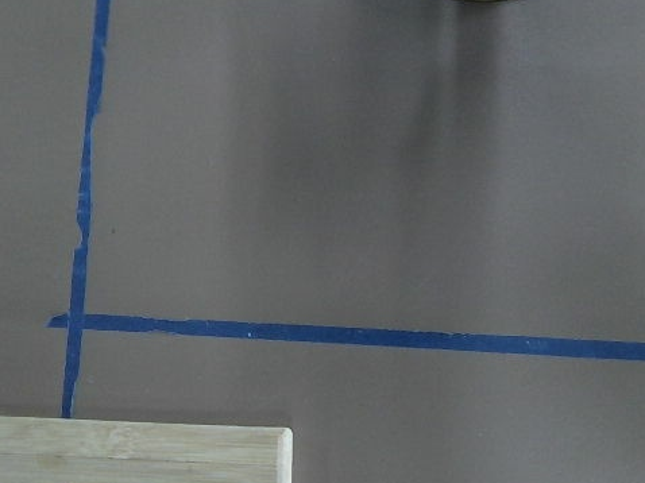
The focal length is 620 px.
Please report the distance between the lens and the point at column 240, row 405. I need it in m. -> 0.374 m.
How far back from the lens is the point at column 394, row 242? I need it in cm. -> 36.6 cm.
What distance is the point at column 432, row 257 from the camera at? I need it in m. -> 0.360 m.
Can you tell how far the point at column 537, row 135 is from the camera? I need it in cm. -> 35.6 cm.
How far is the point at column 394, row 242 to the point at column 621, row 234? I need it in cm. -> 12.7 cm.
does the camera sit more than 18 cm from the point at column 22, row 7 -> Yes.
